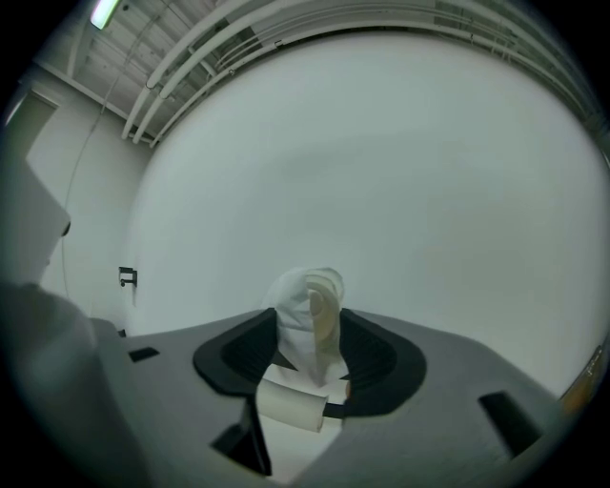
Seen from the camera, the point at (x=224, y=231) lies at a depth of 277 mm.
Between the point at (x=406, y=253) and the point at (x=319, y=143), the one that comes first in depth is the point at (x=406, y=253).
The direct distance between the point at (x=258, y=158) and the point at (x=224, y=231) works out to 176 mm.
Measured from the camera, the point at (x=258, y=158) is 286 mm away.
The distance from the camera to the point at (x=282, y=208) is 238 mm.
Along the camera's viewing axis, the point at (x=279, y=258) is 223 mm out.
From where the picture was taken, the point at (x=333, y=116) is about 244 mm away.
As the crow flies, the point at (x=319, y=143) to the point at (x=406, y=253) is 238 mm.
